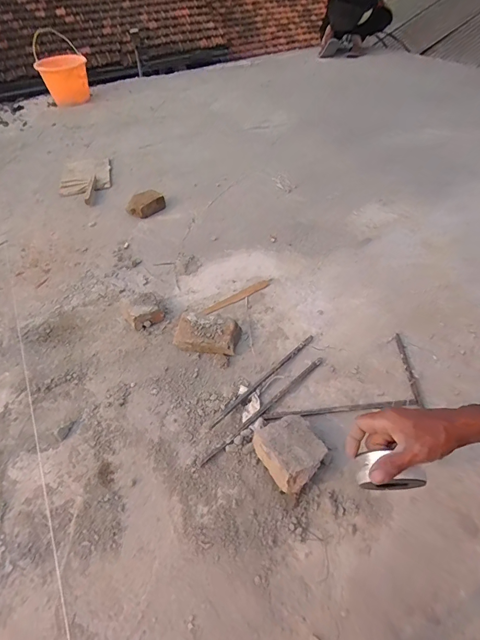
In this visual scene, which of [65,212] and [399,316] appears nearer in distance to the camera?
[399,316]

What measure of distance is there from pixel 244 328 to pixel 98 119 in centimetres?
179.2

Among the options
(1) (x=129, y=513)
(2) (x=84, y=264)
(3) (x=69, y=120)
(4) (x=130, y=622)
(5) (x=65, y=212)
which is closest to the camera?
(4) (x=130, y=622)

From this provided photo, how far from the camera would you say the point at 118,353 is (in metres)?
0.868

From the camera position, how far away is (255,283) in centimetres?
101.4

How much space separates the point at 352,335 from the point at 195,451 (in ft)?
1.446

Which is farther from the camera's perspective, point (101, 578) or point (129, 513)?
point (129, 513)

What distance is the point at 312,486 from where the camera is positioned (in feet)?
2.117

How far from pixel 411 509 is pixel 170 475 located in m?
0.410

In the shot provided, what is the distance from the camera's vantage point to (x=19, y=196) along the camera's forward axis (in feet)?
4.676

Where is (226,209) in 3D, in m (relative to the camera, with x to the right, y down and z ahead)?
(-0.045, -0.384, 1.260)

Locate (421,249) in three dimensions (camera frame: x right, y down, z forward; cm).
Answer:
(53.1, -20.7, 107.6)

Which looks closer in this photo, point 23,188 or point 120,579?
point 120,579

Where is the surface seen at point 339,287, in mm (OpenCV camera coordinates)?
(263, -86, 974)

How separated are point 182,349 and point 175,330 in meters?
0.054

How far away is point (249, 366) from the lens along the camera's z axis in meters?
0.829

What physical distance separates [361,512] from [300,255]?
0.697 metres

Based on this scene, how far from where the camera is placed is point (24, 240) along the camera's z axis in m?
1.226

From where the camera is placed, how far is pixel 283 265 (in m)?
1.063

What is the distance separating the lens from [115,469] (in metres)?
0.683

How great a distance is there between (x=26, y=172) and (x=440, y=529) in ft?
5.924

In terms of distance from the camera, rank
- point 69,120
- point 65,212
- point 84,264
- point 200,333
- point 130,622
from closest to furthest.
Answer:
point 130,622 → point 200,333 → point 84,264 → point 65,212 → point 69,120

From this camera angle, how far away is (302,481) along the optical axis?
60.0cm
